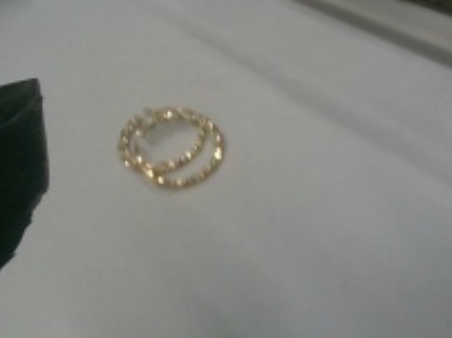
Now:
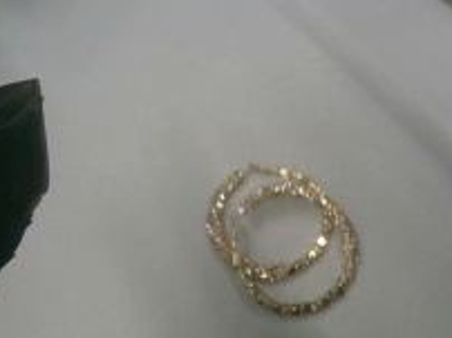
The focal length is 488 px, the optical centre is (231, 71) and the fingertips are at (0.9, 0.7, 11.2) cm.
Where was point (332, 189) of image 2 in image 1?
[205, 114]
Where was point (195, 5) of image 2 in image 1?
[93, 22]
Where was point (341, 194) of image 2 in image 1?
[211, 116]
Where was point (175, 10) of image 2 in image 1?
[77, 27]
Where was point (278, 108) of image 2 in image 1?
[162, 74]
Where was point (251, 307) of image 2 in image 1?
[152, 190]
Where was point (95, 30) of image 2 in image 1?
[15, 50]
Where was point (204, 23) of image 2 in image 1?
[101, 32]
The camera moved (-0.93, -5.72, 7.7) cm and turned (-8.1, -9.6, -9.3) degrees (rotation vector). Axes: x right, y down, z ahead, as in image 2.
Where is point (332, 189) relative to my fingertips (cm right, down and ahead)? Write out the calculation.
Same point in image 1: (205, 114)
Lens distortion: small
Without the rotation = (205, 114) rotated by (8.1, 9.6, 9.3) degrees = (286, 47)
Shift in y = 47 − 189 = -142 px
Pixels from centre = 47 − 71 = -24 px
Depth = (focal length × move down − pixels from centre × move ahead) ÷ shift = (488 × (-5.72) − (-24) × 7.7) ÷ (-142) = (-2791.36 − (-184.8)) ÷ (-142) = -2606.56 ÷ (-142) = 18.4 cm
Right of the camera = (x − centre x) × depth ÷ focal length = (332 − 231) × 18.4 ÷ 488 = 3.8 cm
Down from the camera = (y − centre y) × depth ÷ focal length = (189 − 71) × 18.4 ÷ 488 = 4.4 cm
Offset = (right, down, depth) − fingertips = (3.8, 4.4, 18.4) − (0.9, 0.7, 11.2) = (2.9, 3.7, 7.2) cm
Between the fingers? no
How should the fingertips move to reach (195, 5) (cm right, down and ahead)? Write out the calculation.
Same point in image 1: (93, 22)
Lens distortion: small
Without the rotation = (93, 22) rotated by (8.1, 9.6, 9.3) degrees = (191, -62)
Shift in y = -62 − 5 = -67 px
Pixels from centre = -62 − 71 = -133 px
Depth = (focal length × move down − pixels from centre × move ahead) ÷ shift = (488 × (-5.72) − (-133) × 7.7) ÷ (-67) = (-2791.36 − (-1024.1)) ÷ (-67) = -1767.26 ÷ (-67) = 26.4 cm
Right of the camera = (x − centre x) × depth ÷ focal length = (195 − 231) × 26.4 ÷ 488 = -1.9 cm
Down from the camera = (y − centre y) × depth ÷ focal length = (5 − 71) × 26.4 ÷ 488 = -3.6 cm
Offset = (right, down, depth) − fingertips = (-1.9, -3.6, 26.4) − (0.9, 0.7, 11.2) = (-2.8, -4.3, 15.2) cm
Between the fingers? no
